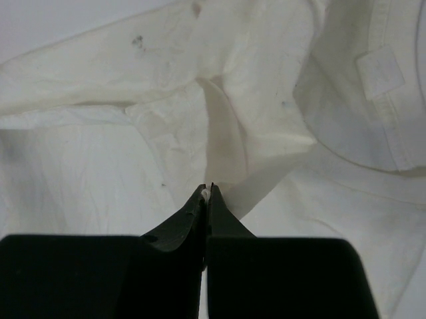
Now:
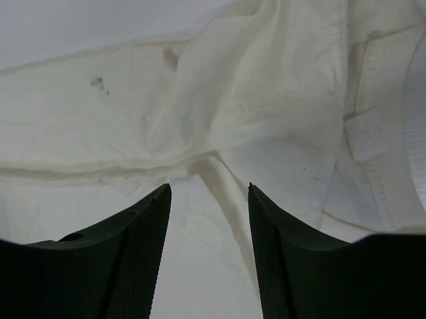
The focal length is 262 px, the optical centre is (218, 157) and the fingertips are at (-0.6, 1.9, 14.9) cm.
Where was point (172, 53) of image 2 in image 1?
[197, 4]
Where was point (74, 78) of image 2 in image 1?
[119, 39]
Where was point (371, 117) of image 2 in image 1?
[383, 54]
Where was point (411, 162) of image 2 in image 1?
[424, 93]
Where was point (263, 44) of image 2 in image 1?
out of view
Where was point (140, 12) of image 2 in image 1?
out of view
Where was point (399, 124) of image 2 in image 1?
[411, 59]
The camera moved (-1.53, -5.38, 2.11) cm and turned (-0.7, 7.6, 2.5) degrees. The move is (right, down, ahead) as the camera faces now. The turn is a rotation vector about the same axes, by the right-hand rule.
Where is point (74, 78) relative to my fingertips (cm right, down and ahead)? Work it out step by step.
Match in image 1: (119, 39)
Lens distortion: small
With the camera's turn undone = (119, 39) rotated by (0.7, -7.6, -2.5) degrees = (71, 33)
Shift in y = 33 - 78 = -45 px
Pixels from centre = 33 - 157 = -124 px
Depth = (focal length * move down - pixels from centre * move ahead) / shift = (262 * (-5.38) - (-124) * 2.11) / (-45) = (-1409.56 - (-261.64)) / (-45) = -1147.92 / (-45) = 25.5 cm
Right of the camera ≈ -14.2 cm
Down from the camera ≈ -7.8 cm
From the fingertips = (right, down, depth) - fingertips = (-14.2, -7.8, 25.5) - (-0.6, 1.9, 14.9) = (-13.6, -9.7, 10.6) cm
Would the fingertips close on that exact spot? no
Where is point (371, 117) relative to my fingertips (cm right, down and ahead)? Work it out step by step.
Match in image 1: (383, 54)
Lens distortion: small
With the camera's turn undone = (383, 54) rotated by (0.7, -7.6, -2.5) degrees = (334, 52)
Shift in y = 52 - 117 = -65 px
Pixels from centre = 52 - 157 = -105 px
Depth = (focal length * move down - pixels from centre * move ahead) / shift = (262 * (-5.38) - (-105) * 2.11) / (-65) = (-1409.56 - (-221.55)) / (-65) = -1188.01 / (-65) = 18.3 cm
Right of the camera = (x - centre x) * depth / focal length = (371 - 218) * 18.3 / 262 = 10.7 cm
Down from the camera = (y - centre y) * depth / focal length = (117 - 157) * 18.3 / 262 = -2.8 cm
From the fingertips = (right, down, depth) - fingertips = (10.7, -2.8, 18.3) - (-0.6, 1.9, 14.9) = (11.3, -4.7, 3.4) cm
Would the fingertips close on that exact spot? no
